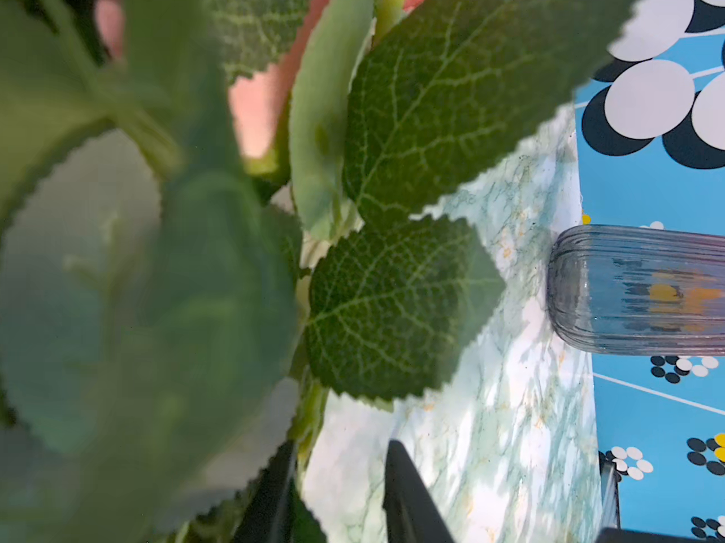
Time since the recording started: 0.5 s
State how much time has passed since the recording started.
0.5 s
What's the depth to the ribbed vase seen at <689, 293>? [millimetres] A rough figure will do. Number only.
291
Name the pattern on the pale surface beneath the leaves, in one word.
Marbled
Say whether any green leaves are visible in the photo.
Yes, there are green leaves in the photo.
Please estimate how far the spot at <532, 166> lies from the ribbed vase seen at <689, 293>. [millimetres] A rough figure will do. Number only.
136
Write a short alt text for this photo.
Green leaves fill the foreground above a marbled surface, with a clear ribbed glass container lying over a blue floral background.
